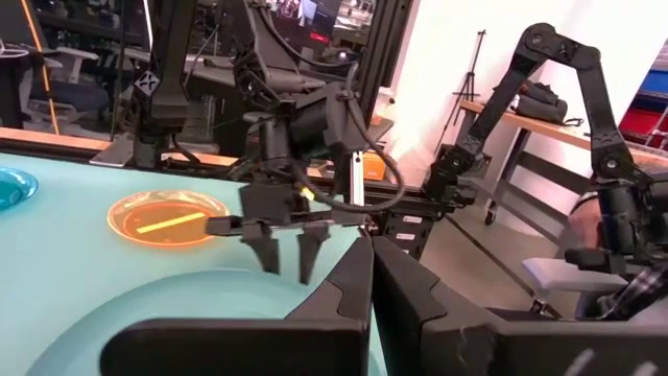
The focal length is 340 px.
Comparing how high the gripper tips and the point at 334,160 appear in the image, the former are lower.
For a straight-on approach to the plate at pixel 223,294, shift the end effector 127 mm left and 161 mm down.
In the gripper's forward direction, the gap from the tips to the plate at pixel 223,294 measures 191 mm.
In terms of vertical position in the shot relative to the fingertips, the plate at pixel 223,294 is further down.
